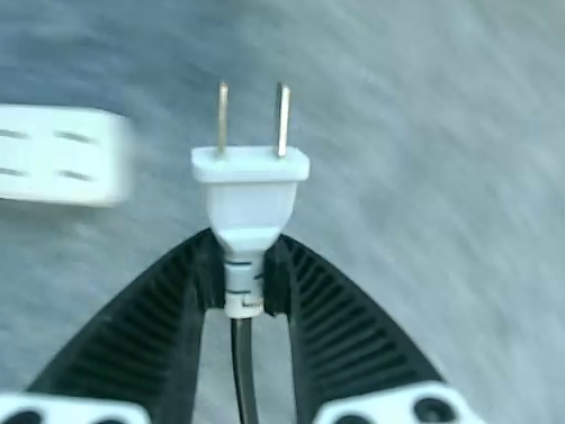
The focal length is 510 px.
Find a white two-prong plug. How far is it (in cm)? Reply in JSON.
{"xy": [250, 182], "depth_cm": 11.6}
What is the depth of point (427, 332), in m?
0.200
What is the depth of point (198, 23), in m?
0.195
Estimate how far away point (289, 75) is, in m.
0.196
